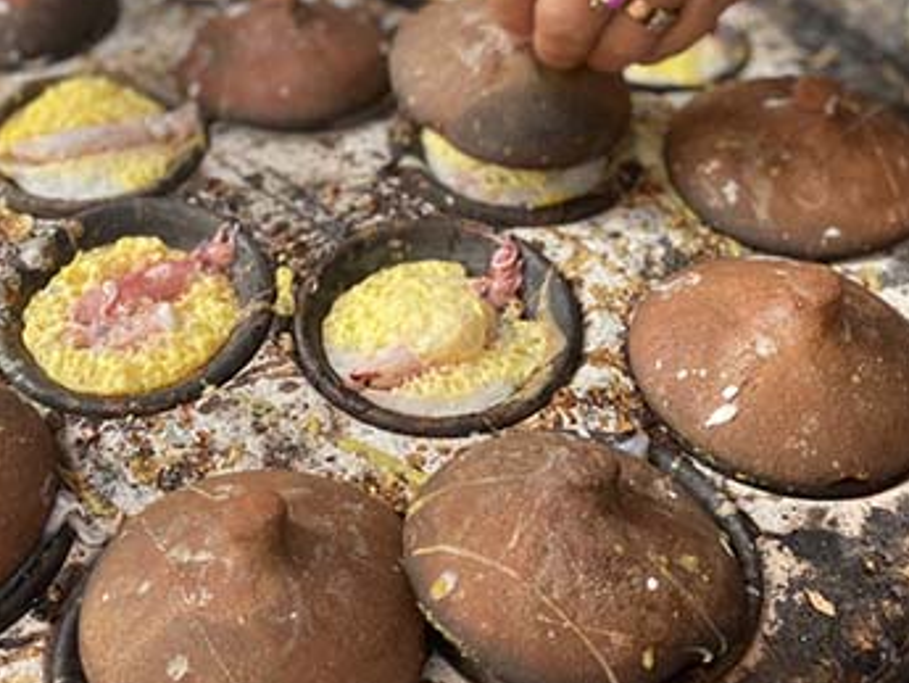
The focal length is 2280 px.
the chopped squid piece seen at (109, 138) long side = 72 millimetres
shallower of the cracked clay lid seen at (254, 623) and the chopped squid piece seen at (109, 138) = The cracked clay lid
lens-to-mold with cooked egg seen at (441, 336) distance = 740 millimetres
